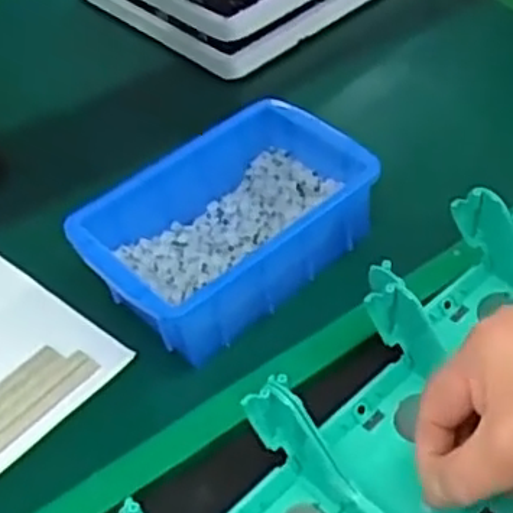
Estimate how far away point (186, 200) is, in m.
0.43
